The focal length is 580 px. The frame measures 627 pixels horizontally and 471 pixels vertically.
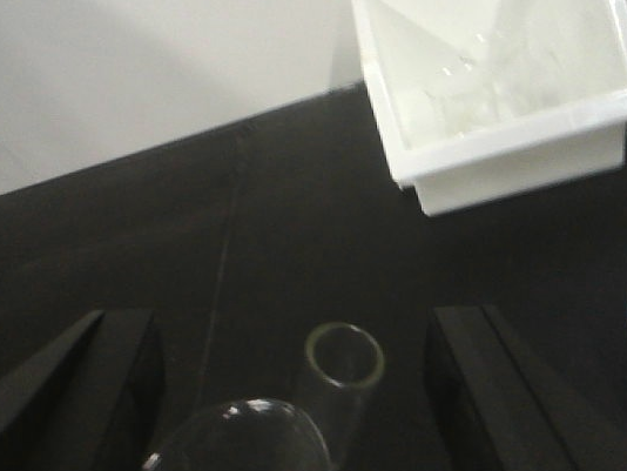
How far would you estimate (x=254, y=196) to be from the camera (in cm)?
54.0

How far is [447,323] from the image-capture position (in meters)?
0.103

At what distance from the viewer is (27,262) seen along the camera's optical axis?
597 millimetres

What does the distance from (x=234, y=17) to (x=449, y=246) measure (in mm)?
349

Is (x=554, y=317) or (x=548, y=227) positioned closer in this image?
(x=554, y=317)

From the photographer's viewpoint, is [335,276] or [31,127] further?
[31,127]

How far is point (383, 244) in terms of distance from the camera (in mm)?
422

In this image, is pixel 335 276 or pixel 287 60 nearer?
pixel 335 276

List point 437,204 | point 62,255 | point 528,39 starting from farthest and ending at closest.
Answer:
1. point 62,255
2. point 528,39
3. point 437,204

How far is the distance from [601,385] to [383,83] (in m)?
0.225

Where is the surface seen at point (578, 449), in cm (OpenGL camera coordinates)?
(3.4, -2.7, -7.8)

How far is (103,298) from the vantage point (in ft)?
1.625

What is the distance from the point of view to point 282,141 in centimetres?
61.2

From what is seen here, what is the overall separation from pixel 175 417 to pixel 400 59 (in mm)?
368

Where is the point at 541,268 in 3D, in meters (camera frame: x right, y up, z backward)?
(0.137, -0.019, -0.356)

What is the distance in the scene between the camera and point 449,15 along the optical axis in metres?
0.524

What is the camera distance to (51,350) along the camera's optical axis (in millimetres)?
93

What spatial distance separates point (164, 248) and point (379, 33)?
28.2 centimetres

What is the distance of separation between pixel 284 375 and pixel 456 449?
0.906 feet

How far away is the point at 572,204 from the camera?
388 mm

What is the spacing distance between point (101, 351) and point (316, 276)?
0.329m

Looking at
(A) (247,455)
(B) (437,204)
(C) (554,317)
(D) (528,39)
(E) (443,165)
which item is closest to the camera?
(A) (247,455)

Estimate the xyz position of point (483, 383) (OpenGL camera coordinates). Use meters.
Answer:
(0.026, -0.023, -0.091)
